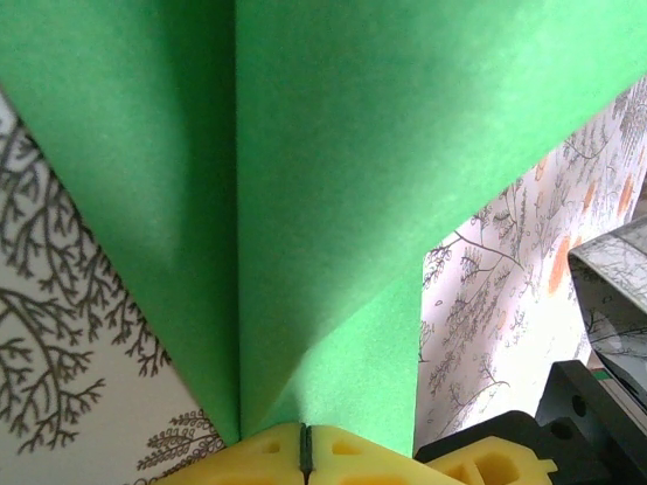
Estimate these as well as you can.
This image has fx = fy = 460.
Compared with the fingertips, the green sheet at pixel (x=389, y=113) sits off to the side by 0.9 centimeters right.
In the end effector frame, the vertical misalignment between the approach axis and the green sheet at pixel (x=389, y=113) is 6.6 centimeters up.
